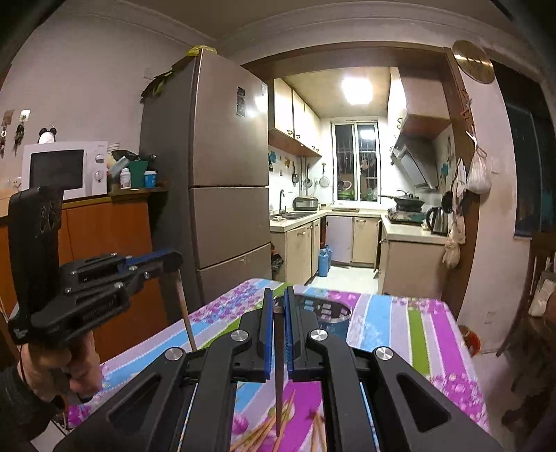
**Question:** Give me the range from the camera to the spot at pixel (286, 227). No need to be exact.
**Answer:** 173 cm

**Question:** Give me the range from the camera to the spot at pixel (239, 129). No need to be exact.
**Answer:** 97 cm

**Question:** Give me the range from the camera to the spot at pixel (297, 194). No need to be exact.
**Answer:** 330 cm

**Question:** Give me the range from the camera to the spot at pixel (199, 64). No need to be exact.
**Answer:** 68 cm

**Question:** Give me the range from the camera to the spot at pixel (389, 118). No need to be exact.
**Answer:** 235 cm

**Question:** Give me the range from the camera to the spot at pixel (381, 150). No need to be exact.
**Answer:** 287 cm

